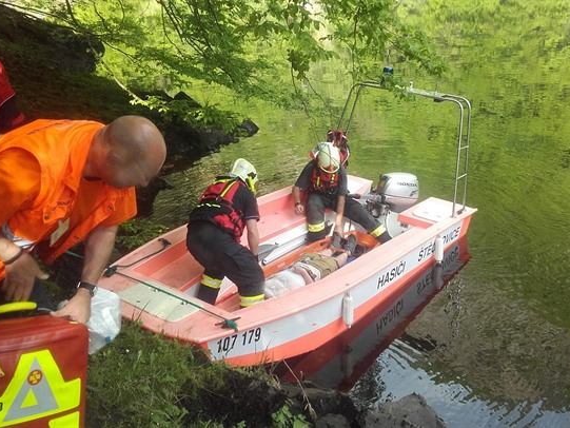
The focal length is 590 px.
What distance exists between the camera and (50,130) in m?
2.08

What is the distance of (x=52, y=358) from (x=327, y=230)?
17.8ft

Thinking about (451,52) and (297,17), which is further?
(451,52)

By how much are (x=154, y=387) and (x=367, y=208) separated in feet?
16.3

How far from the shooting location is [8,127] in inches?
164

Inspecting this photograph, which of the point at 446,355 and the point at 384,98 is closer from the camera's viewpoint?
the point at 446,355

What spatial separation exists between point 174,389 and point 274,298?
5.44 ft

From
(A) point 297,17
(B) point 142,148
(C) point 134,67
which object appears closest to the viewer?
(B) point 142,148

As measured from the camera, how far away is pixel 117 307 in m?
2.74

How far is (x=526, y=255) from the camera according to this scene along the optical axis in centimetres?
770

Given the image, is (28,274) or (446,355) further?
(446,355)

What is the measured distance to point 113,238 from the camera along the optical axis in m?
2.52

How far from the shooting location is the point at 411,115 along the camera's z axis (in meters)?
14.6

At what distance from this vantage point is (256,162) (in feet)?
37.5

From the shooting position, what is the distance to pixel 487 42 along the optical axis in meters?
21.9

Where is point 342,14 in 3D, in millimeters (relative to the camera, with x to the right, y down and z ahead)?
(478, -1650, 4905)

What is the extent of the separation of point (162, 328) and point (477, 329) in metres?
3.50

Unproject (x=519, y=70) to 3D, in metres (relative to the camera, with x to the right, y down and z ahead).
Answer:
(7.05, -4.32, 17.95)

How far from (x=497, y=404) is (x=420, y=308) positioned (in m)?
1.75

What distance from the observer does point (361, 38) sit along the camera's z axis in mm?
5081

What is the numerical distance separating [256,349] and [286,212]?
3015 mm

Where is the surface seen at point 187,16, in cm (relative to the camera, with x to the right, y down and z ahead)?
(-98, -198, 591)

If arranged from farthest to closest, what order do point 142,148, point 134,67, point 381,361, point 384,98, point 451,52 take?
point 451,52 → point 384,98 → point 134,67 → point 381,361 → point 142,148
